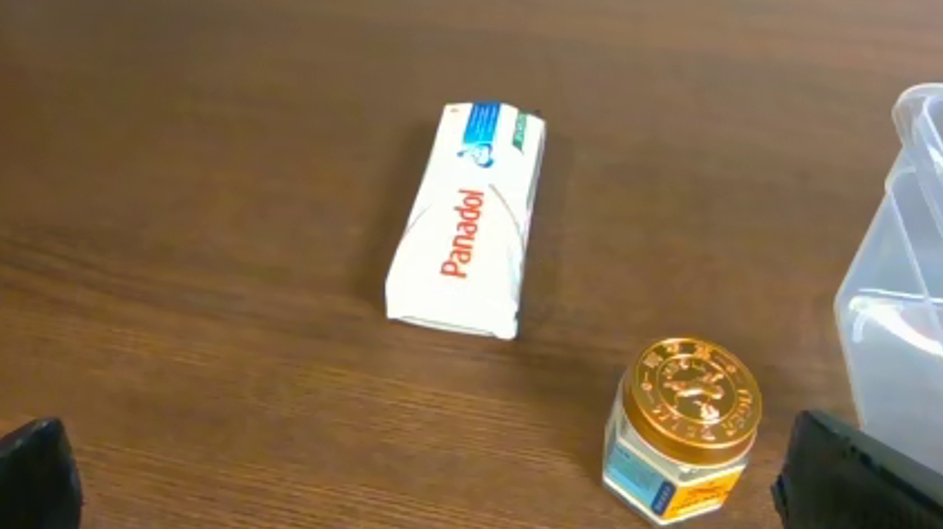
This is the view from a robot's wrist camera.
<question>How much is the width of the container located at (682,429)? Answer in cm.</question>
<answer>4.0 cm</answer>
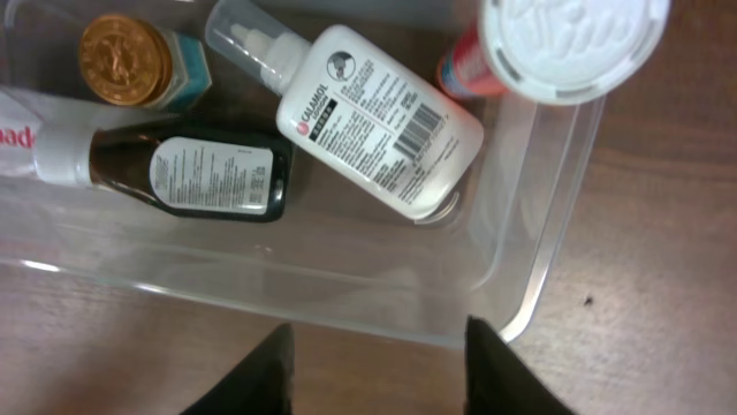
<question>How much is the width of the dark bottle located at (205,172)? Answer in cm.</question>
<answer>4.2 cm</answer>
